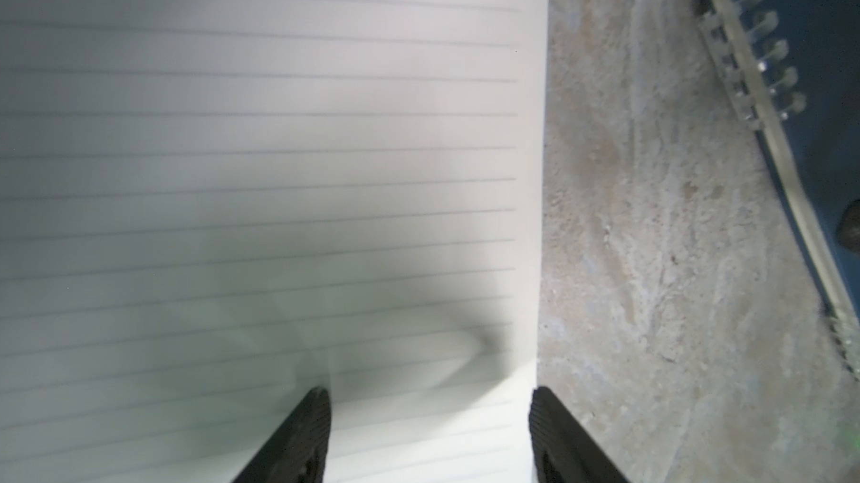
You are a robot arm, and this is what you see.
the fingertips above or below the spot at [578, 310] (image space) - below
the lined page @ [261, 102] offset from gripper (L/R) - 4.4 centimetres to the left
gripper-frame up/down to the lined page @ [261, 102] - 7.5 centimetres up
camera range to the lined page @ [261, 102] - 8.4 centimetres
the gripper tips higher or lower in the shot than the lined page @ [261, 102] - lower
